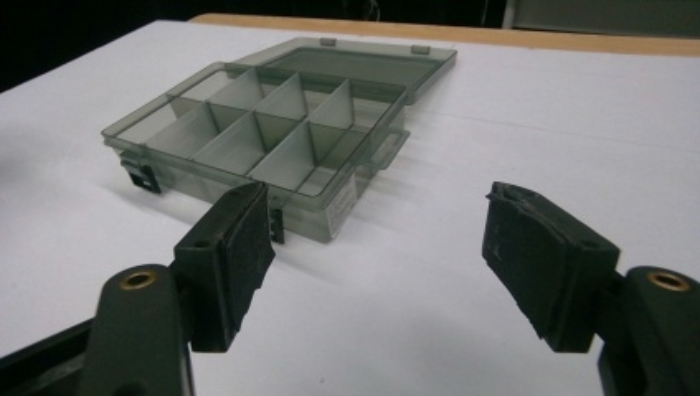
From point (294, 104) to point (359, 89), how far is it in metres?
0.059

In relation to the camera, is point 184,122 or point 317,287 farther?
point 184,122

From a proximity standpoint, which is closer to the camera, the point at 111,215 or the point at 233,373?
the point at 233,373

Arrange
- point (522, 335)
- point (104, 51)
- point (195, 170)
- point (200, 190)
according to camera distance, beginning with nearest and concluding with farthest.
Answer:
point (522, 335), point (195, 170), point (200, 190), point (104, 51)

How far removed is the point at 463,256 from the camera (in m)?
0.201

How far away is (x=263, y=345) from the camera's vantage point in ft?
0.581

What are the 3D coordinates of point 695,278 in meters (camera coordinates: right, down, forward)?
(0.170, 0.040, 0.175)

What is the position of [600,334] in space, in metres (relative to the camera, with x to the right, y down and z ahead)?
(0.049, 0.027, 0.070)

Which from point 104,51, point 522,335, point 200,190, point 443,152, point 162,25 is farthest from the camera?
point 162,25

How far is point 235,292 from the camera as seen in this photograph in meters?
0.074

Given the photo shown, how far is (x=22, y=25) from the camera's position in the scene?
2.453 feet

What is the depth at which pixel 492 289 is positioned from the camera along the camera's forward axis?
7.27 inches

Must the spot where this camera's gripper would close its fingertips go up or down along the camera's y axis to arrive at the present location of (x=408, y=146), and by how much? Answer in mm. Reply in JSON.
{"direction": "up", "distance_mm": 47}

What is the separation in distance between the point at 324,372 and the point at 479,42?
1.295 feet

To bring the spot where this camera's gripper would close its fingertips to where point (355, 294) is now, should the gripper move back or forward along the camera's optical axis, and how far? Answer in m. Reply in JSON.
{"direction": "forward", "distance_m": 0.079}

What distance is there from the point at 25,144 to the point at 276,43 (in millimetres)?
297

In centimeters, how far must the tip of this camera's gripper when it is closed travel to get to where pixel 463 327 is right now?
9.4

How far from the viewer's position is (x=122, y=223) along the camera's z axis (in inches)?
9.99

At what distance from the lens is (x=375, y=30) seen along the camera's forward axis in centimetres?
48.0

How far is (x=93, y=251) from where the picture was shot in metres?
0.237

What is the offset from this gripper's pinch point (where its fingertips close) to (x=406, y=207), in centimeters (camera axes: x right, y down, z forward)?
(2.9, 0.0, 12.1)

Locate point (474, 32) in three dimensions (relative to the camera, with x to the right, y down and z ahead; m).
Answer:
(0.155, -0.205, 0.441)

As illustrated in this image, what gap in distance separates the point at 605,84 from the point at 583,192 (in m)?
0.146

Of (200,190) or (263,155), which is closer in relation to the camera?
(200,190)

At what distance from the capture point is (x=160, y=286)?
0.208 feet

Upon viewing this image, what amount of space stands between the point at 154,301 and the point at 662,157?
0.998ft

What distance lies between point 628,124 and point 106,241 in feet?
1.261
